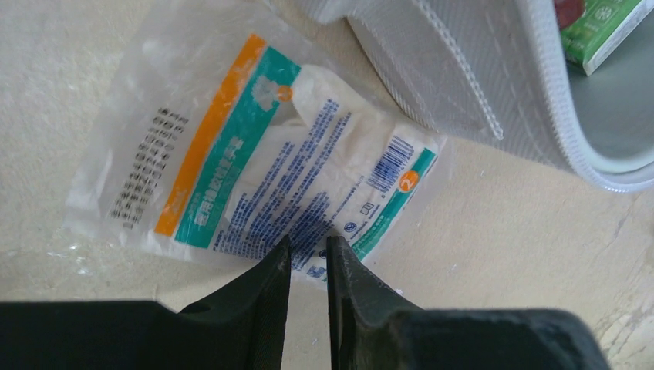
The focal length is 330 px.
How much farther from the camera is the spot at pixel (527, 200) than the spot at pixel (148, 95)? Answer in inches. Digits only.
3.4
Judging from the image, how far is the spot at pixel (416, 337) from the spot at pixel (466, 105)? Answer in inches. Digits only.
3.1
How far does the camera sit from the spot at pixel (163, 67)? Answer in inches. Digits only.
4.4
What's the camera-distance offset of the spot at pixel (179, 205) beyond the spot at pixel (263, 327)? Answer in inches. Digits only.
1.9
